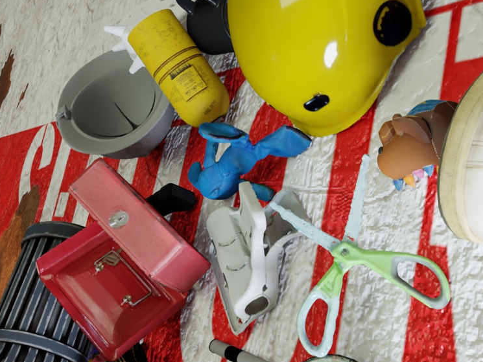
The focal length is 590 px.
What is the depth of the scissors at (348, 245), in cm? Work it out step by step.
Edges: (363, 155), (440, 309)
Actual span parallel to the image plane: about 14.0 cm
Span in pixels = sqrt((440 - 363)^2 + (309 - 155)^2) = 172 px
Depth = focal length * actual span / span in pixels = 590 * 14.0 / 172 = 48.0 cm
